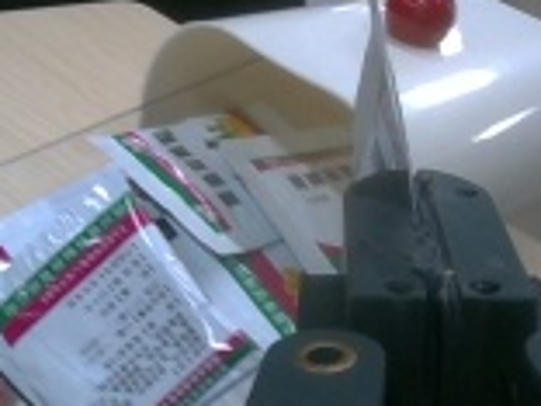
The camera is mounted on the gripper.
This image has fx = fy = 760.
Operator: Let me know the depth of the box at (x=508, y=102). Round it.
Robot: 0.26m.
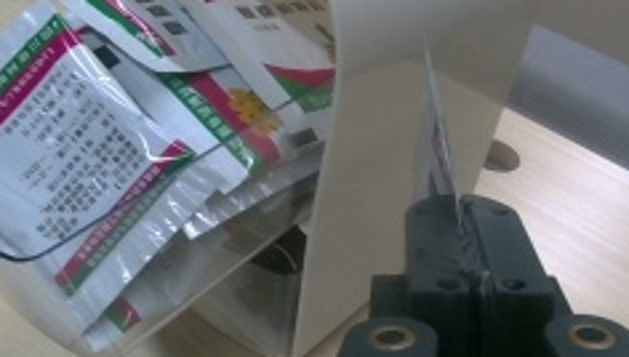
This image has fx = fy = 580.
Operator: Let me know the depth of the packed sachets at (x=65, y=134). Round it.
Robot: 0.18m.
